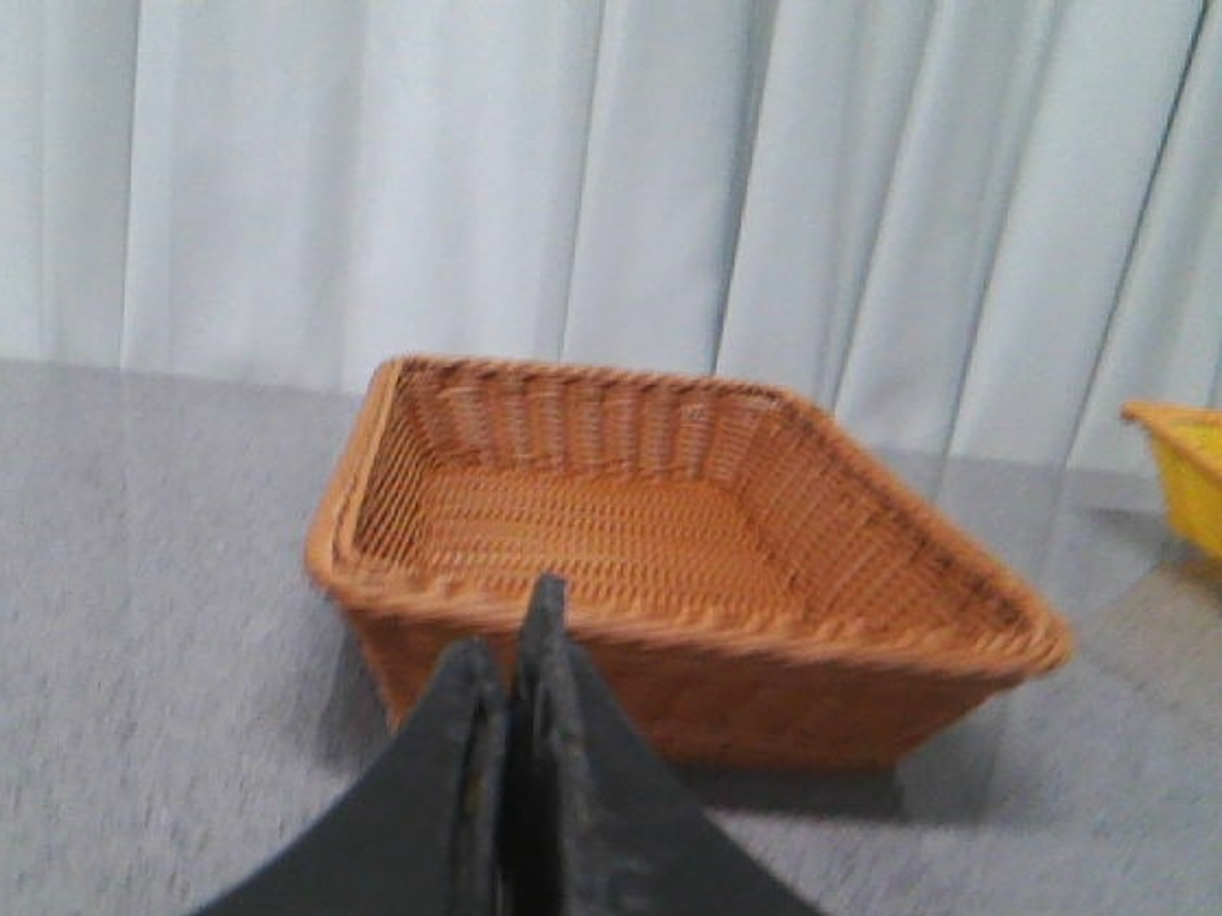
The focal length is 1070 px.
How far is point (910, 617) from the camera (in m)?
0.404
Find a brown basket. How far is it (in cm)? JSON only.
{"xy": [685, 558], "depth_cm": 50.3}
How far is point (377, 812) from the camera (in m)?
0.078
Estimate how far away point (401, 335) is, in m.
0.789
